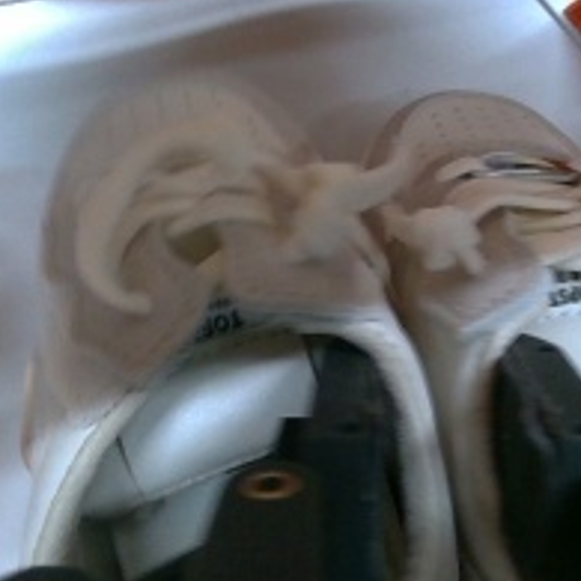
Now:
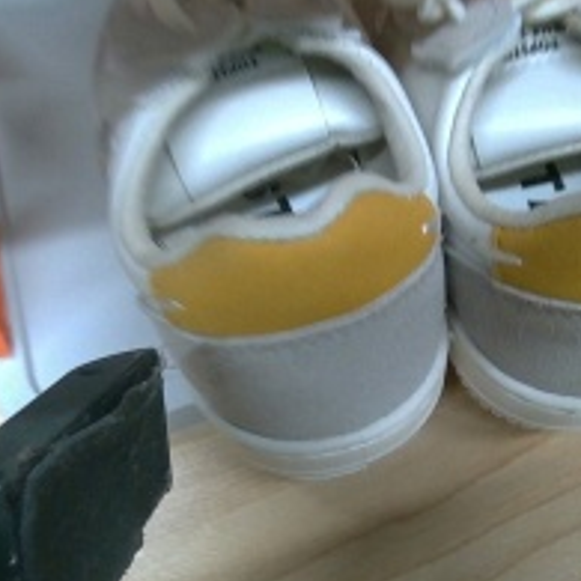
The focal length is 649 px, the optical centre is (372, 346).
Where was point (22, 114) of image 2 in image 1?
out of view
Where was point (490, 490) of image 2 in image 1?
out of view
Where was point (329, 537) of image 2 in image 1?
out of view
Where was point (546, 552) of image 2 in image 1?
out of view
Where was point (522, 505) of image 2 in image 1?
out of view
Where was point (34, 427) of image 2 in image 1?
on the gripper
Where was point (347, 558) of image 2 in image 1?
out of view
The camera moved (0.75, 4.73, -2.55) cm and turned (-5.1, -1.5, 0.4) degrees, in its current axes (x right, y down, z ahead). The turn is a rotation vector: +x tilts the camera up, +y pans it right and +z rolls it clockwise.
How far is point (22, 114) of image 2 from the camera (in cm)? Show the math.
Match in image 1: out of view, so can't triangulate
Depth ≈ 20.4 cm
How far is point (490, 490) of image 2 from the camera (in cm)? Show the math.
Match in image 1: out of view, so can't triangulate
Depth ≈ 16.3 cm
